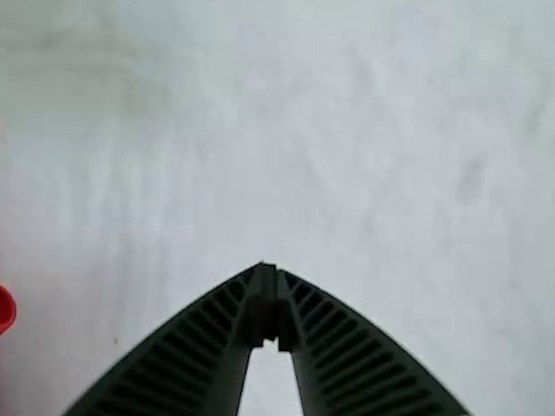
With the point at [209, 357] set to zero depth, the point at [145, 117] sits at 7.6 cm.
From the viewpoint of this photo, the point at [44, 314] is 19.9 cm away.
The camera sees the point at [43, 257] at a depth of 19.2 cm.
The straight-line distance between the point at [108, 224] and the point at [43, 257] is 2.7 cm.
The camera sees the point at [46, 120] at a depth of 17.7 cm.
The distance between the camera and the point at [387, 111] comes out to 17.0 cm.
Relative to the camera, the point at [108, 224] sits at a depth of 18.7 cm.
